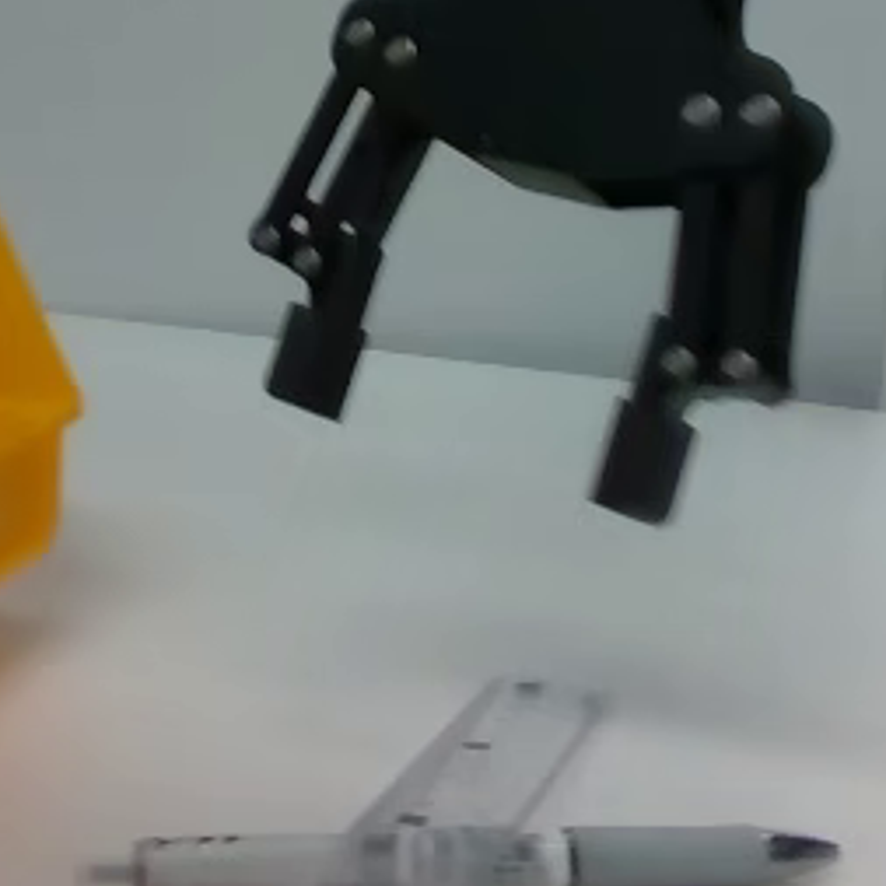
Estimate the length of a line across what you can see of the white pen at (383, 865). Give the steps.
True span ≈ 14.7 cm
Edges: (89, 873), (838, 855)
Span in pixels = sqrt((838 - 89)^2 + (873 - 855)^2) = 749 px
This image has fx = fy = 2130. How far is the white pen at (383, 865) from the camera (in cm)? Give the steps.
Distance = focal length * true span / span in pixels = 2130 * 14.7 / 749 = 41.8 cm
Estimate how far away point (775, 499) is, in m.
0.667
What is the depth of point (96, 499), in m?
0.642
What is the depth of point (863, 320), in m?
0.785
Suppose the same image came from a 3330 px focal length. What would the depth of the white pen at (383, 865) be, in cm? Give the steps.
Distance = focal length * true span / span in pixels = 3330 * 14.7 / 749 = 65.4 cm
